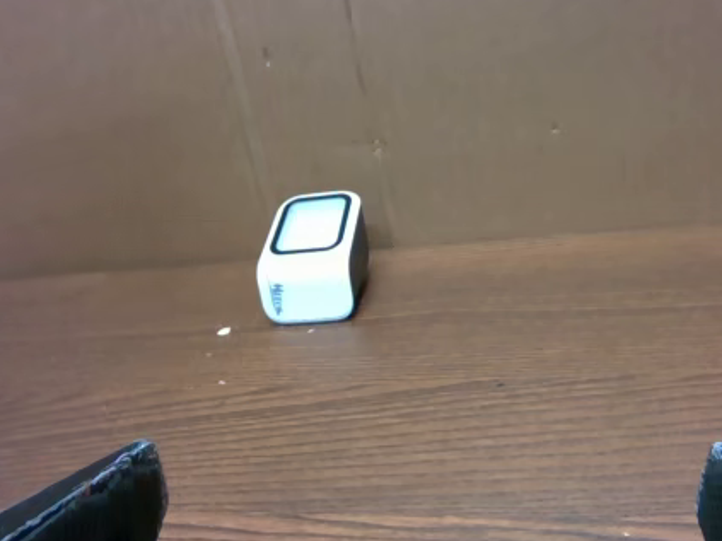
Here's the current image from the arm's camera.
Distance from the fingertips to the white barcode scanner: 0.422 metres.
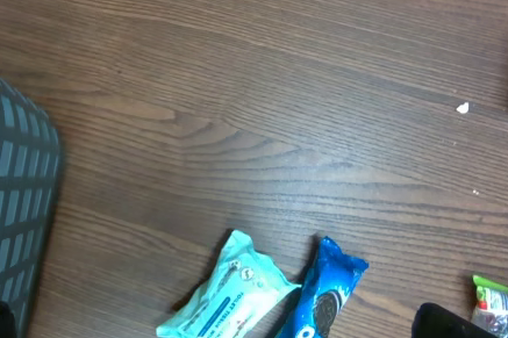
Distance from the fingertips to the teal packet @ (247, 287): 0.270 metres.
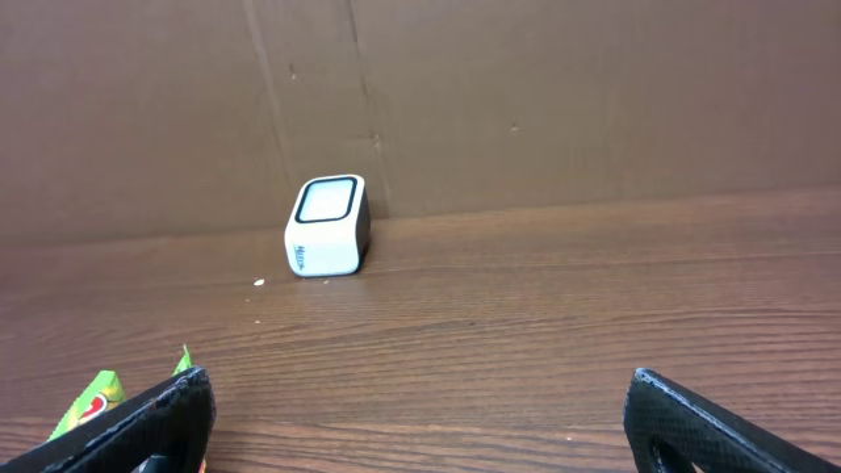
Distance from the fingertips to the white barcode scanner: 0.422 metres.
